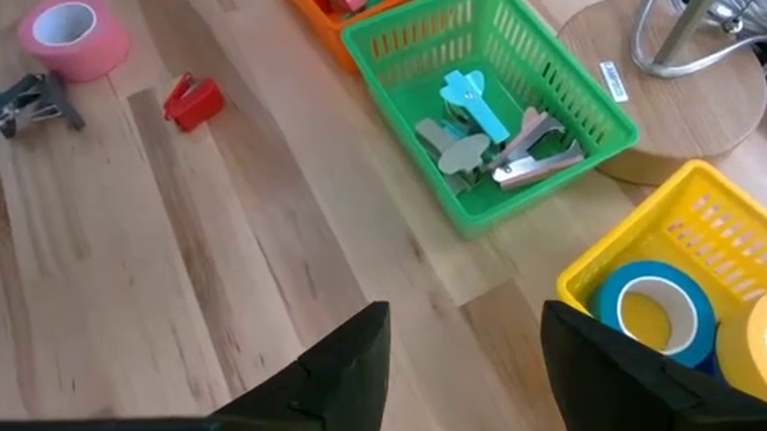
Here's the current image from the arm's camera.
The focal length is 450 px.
If you want to line up with the dark metal clip at (27, 104), is it a left or a right move?
Left.
If you want to line up with the pink tape roll at (72, 32), is it a left or a right move?
Left.
Looking through the gripper camera, what's the vertical distance between the gripper's aim line and the pink tape roll at (72, 32)?
Up 8.5 cm.
